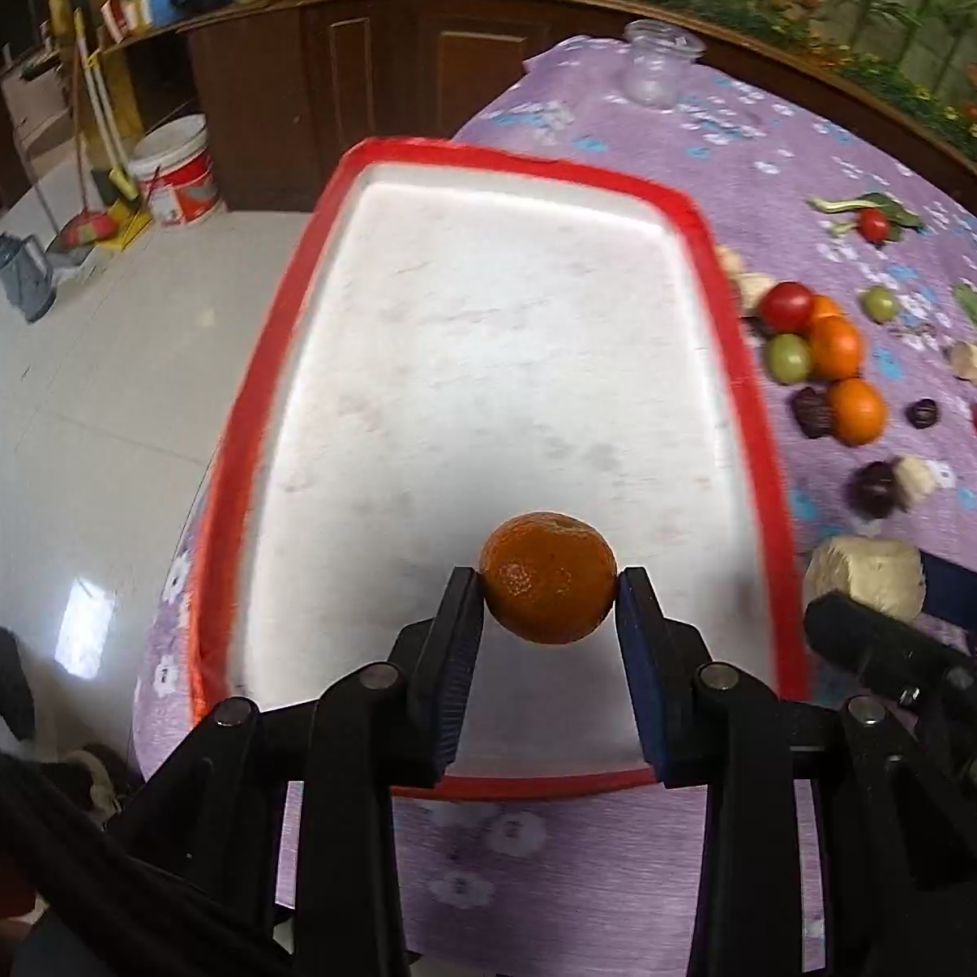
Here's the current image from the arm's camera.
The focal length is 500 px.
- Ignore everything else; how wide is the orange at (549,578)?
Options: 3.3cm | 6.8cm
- 3.3cm
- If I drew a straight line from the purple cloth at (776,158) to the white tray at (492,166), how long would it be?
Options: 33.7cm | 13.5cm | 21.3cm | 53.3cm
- 33.7cm
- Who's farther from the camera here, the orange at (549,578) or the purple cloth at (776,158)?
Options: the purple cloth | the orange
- the purple cloth
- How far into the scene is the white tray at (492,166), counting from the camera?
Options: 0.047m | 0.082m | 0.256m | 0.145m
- 0.256m
